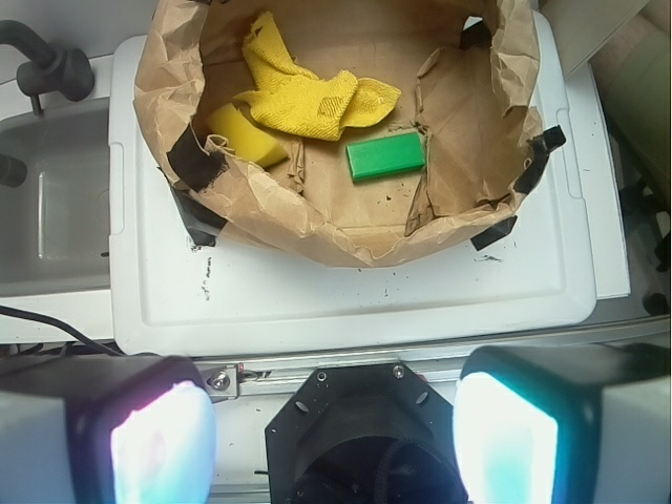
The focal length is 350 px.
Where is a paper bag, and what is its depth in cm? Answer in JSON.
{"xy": [465, 81], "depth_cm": 30.0}
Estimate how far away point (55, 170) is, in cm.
32.3
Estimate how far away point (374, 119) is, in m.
0.29
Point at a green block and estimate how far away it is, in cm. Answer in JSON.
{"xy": [385, 156], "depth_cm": 28.8}
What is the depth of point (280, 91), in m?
0.29
